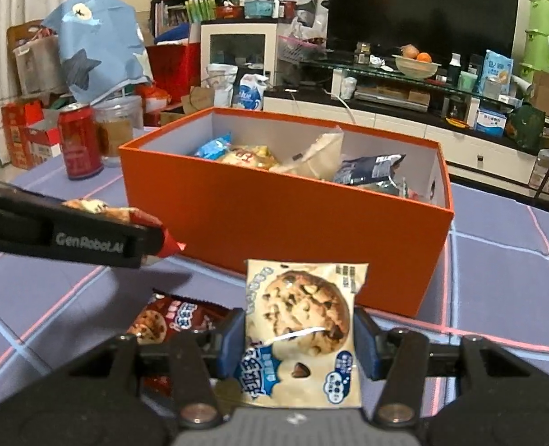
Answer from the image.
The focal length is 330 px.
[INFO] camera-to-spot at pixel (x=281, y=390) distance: 12 centimeters
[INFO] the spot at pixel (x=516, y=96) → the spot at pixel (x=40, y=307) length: 211 centimeters
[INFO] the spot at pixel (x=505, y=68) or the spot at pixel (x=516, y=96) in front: the spot at pixel (x=505, y=68)
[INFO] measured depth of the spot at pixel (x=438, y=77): 140 centimeters
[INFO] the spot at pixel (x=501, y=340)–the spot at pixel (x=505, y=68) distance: 157 centimeters
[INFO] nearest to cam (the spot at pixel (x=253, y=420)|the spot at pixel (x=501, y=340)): the spot at pixel (x=253, y=420)
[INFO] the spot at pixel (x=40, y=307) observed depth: 25 centimeters
